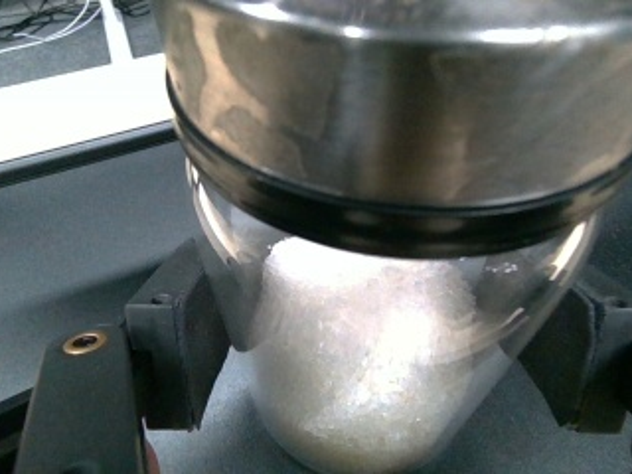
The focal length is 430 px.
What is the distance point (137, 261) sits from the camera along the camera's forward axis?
155mm

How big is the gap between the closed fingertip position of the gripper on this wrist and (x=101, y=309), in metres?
0.09

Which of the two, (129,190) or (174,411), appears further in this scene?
(129,190)

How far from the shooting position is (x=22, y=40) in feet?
6.20

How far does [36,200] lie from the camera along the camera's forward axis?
17.6 centimetres

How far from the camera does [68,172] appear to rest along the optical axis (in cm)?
18.8

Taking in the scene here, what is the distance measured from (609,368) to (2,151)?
0.26 metres

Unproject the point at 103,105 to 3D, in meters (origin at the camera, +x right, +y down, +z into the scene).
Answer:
(-0.121, -0.075, 0.246)

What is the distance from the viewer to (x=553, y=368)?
8.0 centimetres

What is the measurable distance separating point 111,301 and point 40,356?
0.99 inches

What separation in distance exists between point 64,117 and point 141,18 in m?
2.15

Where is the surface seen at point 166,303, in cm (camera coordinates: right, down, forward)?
(-2.5, 1.1, 7.3)

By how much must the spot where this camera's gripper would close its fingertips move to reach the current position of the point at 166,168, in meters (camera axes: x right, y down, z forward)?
(-0.078, -0.037, 0.076)

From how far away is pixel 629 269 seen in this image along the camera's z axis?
165mm

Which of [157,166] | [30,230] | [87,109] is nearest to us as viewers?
[30,230]

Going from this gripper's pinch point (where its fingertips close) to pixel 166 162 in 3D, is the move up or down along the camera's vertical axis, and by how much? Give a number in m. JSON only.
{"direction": "up", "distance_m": 0.040}

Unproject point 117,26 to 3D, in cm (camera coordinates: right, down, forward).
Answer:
(-89.5, -95.0, 195.0)

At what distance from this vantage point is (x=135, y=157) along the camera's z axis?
0.640 feet

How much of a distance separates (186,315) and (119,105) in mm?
214

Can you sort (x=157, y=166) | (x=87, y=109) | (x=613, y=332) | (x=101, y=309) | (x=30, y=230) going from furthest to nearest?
1. (x=87, y=109)
2. (x=157, y=166)
3. (x=30, y=230)
4. (x=101, y=309)
5. (x=613, y=332)

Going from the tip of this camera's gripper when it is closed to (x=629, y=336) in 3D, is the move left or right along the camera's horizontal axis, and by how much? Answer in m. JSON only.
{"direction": "right", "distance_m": 0.039}

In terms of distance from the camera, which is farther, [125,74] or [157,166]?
[125,74]

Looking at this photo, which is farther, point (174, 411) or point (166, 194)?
point (166, 194)

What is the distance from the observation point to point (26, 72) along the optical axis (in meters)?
1.72

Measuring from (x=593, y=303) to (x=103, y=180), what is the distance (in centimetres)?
18.1

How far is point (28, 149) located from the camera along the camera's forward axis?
221 mm

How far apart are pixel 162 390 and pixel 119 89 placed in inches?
9.16
